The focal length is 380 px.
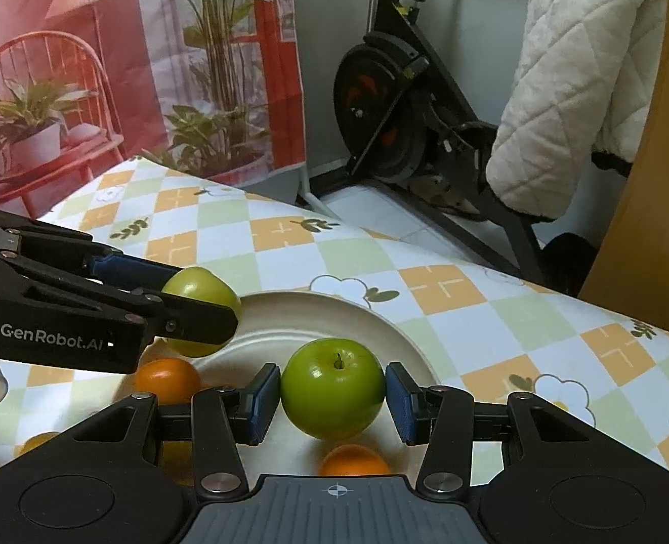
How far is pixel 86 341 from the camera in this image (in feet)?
0.319

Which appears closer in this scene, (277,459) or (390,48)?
(277,459)

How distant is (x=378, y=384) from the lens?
5.32 inches

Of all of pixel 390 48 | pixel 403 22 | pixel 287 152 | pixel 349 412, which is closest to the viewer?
pixel 349 412

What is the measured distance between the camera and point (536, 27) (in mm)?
443

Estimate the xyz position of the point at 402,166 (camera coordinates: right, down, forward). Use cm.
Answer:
(21.2, -32.9, 113.7)

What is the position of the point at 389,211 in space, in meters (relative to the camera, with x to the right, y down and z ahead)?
(0.184, -0.204, 1.253)

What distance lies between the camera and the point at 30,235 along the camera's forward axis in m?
0.139

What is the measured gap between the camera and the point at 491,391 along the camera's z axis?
0.717ft

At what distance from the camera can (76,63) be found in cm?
61.4

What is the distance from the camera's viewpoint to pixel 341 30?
120.3 centimetres

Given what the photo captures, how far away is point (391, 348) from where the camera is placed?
224 millimetres

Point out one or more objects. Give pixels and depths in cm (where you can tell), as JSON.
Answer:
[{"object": "small orange fruit", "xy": [41, 441]}, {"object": "darker green apple", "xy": [333, 380], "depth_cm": 12.9}]

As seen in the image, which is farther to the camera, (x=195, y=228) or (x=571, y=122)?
(x=571, y=122)

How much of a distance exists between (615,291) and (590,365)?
226mm

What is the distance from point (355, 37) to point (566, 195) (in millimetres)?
1088

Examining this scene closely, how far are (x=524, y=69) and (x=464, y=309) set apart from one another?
460 mm

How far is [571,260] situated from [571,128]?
559 mm
